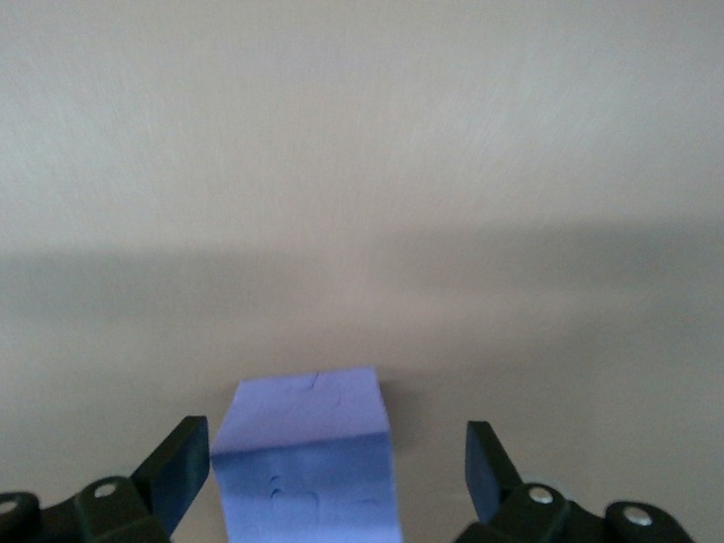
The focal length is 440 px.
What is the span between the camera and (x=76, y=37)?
173mm

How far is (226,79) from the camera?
0.590ft

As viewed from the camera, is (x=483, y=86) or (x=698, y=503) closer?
(x=483, y=86)

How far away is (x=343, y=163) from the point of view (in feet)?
0.62

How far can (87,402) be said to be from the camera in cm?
20.1

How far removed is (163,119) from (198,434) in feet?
0.42

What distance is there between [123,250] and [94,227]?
0.01 m

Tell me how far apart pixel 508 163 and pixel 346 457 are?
0.457 feet

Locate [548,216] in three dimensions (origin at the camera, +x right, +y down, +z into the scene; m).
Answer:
(0.083, -0.027, 0.199)

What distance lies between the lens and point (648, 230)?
0.667 ft

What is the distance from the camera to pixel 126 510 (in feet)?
0.31

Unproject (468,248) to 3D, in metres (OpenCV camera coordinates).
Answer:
(0.047, -0.013, 0.199)

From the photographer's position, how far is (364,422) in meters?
0.15

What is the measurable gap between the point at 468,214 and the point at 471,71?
2.38 inches

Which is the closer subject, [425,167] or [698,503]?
[425,167]

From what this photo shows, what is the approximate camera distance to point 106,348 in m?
0.20
